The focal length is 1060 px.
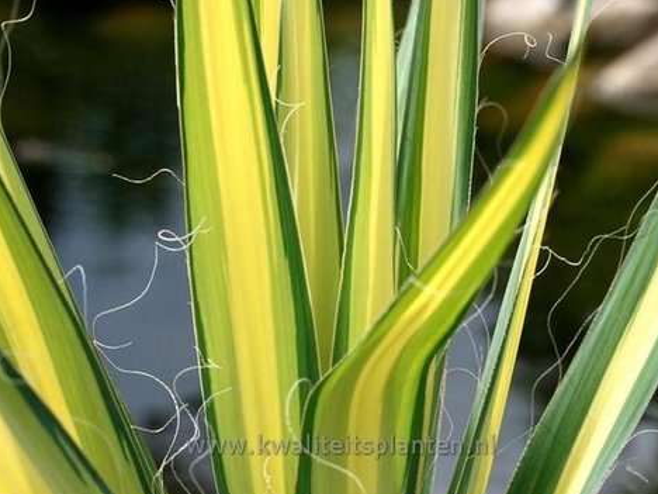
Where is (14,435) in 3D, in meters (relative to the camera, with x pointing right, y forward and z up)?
(-0.10, 0.35, -0.06)

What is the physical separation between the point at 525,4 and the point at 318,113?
207 cm

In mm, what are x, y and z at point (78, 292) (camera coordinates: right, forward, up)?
(-289, 1219, -52)

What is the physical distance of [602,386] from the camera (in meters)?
0.47

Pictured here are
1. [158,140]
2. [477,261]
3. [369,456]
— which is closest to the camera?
[477,261]

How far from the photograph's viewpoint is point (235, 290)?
45 centimetres

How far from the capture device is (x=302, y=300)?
0.44 metres

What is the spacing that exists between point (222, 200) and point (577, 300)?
1.39 meters

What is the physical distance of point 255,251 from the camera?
1.44 ft

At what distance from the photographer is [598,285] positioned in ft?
5.66

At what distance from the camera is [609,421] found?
18.0 inches

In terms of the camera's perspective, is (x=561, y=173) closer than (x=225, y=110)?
No

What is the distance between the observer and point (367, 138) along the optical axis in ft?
1.51

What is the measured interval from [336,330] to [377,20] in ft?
0.45

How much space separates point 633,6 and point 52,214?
4.57 feet

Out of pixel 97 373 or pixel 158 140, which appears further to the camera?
pixel 158 140

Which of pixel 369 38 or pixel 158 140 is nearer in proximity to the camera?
pixel 369 38

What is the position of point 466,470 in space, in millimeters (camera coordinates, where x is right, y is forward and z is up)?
(65, 497, -106)

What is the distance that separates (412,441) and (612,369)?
0.11 meters

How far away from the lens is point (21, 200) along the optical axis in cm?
47

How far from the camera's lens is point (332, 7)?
2.05 meters

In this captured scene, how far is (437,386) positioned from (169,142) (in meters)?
1.55

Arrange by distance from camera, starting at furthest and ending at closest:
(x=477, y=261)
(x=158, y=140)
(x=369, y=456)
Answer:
1. (x=158, y=140)
2. (x=369, y=456)
3. (x=477, y=261)
